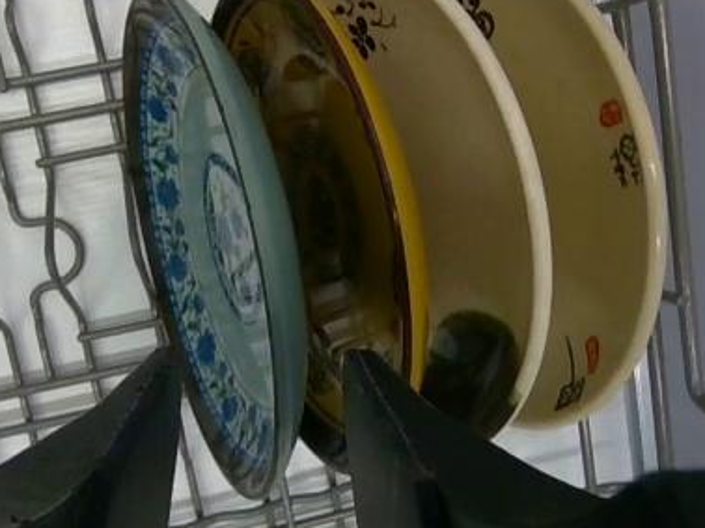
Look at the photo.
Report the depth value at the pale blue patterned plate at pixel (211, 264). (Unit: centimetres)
21.4cm
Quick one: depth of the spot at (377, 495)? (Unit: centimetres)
10.4cm
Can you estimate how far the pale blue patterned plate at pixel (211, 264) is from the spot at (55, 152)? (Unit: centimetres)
10.1cm
